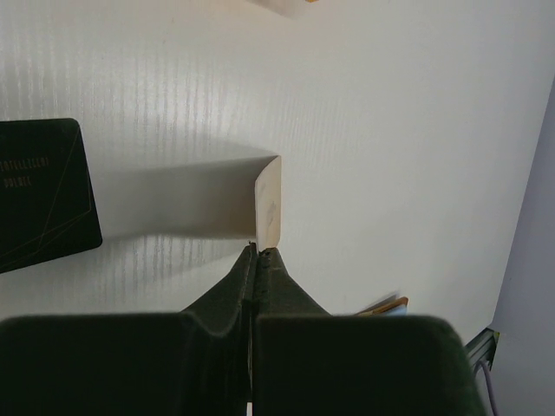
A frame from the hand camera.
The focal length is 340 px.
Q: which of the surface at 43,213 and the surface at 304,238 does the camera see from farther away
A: The surface at 304,238.
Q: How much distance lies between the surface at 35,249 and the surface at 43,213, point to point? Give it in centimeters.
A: 1.4 centimetres.
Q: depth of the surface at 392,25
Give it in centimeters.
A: 24.8 centimetres.
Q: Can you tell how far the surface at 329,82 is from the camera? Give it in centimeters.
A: 21.8 centimetres.
